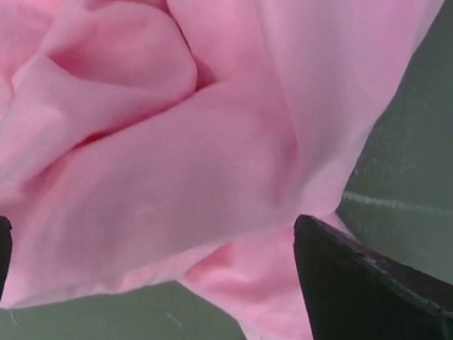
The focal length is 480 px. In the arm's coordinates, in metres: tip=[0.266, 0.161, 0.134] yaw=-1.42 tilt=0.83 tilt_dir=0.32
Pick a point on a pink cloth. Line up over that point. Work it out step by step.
Pink cloth: pixel (185, 39)
Spot straight below the gripper: (163, 212)
Error right in the picture ~ 0.000 m
Error up in the picture ~ 0.072 m
Picture right, in the arm's axes = (cos(yaw), sin(yaw)) = (cos(-1.42), sin(-1.42)) = (0.150, -0.989)
Picture up, in the arm's axes = (-sin(yaw), cos(yaw)) = (0.989, 0.150)
Move = error right * picture right + error up * picture up = 0.000 * (0.150, -0.989) + 0.072 * (0.989, 0.150) = (0.071, 0.011) m
Goal = tip + move = (0.266, 0.161) + (0.071, 0.011) = (0.337, 0.172) m
Distance to move = sqrt(0.071**2 + 0.011**2) = 0.072 m
Lined up before moving (within 0.02 m)? 0.072 >= 0.02, so no
